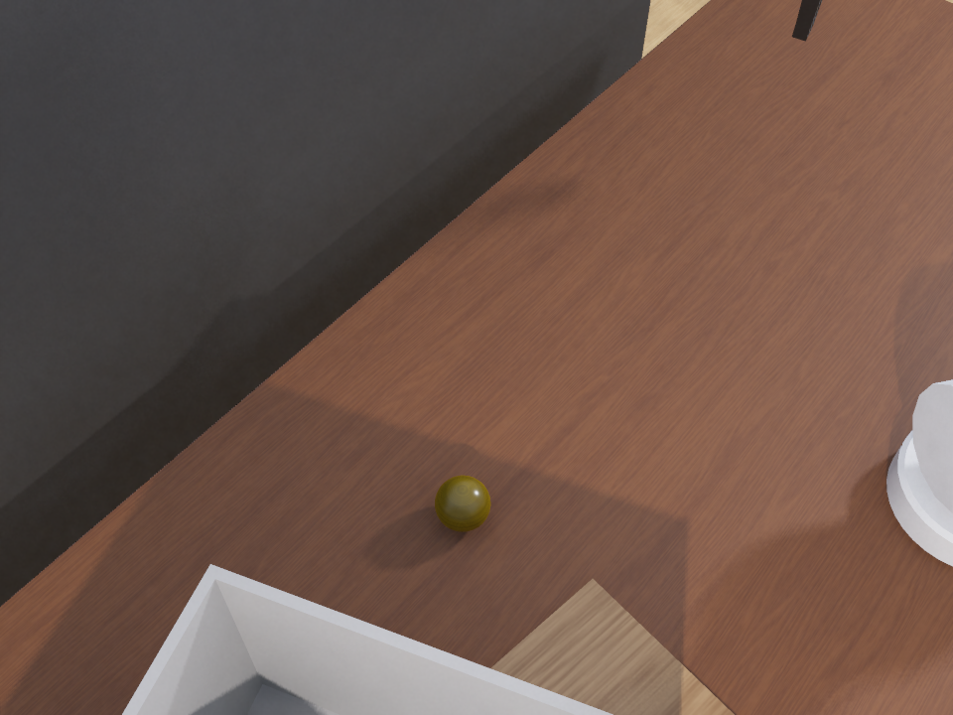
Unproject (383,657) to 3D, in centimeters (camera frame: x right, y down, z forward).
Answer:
(-5.2, 16.9, 58.4)

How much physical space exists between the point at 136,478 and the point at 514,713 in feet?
2.227

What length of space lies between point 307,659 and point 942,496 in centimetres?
46.6

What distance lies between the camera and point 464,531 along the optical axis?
0.783 m

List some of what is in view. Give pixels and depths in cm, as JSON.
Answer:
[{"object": "ball", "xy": [463, 503], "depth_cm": 76.8}]

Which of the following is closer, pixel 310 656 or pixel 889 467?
pixel 310 656

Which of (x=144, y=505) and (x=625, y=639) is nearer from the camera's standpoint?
(x=625, y=639)

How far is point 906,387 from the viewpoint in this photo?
88.3 centimetres

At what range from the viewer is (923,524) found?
0.772 meters

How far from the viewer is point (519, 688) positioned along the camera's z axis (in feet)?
1.804

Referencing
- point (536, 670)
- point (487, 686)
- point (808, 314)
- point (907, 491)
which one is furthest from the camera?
point (808, 314)

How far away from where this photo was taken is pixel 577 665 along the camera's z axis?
732mm

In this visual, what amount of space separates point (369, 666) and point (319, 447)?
27.0 cm

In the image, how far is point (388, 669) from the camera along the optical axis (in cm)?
59.7

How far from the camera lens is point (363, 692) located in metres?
0.648

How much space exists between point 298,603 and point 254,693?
6.66 inches

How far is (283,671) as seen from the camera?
678 mm

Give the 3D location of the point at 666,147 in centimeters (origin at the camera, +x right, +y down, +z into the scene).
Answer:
(19.6, -21.6, 106.7)
